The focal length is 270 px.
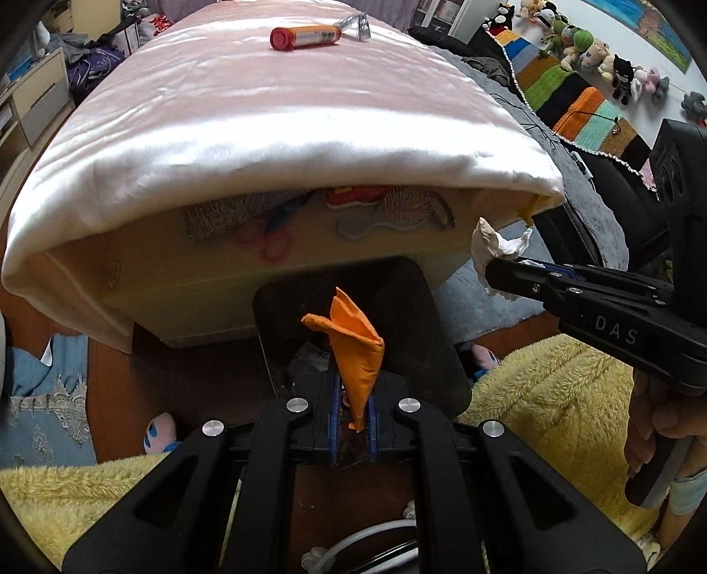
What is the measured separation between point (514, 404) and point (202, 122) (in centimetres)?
42.7

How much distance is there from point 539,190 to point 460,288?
409 millimetres

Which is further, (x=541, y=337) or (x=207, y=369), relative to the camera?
(x=541, y=337)

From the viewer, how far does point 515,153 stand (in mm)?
199

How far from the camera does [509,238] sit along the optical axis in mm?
734

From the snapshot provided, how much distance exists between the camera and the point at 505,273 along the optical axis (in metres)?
0.14

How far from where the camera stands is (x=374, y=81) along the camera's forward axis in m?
0.20

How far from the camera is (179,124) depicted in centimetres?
11.9

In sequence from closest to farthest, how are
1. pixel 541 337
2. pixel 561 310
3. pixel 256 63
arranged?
pixel 561 310 < pixel 256 63 < pixel 541 337

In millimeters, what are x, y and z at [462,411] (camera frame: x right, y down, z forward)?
(117, 138, 257)

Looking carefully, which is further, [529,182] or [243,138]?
[529,182]

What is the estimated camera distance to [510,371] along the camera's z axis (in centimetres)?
33.2

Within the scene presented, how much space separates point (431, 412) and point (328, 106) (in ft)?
0.60

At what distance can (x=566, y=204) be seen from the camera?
0.67 metres

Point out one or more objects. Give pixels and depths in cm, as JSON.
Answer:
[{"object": "table", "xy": [274, 132], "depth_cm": 13.2}, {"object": "dark bin", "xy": [411, 300], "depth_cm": 29.5}, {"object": "orange paper scrap", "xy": [353, 348], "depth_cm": 9.4}]

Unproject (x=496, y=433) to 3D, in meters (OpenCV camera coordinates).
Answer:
(0.040, 0.042, 0.061)

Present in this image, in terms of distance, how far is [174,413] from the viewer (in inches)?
14.12
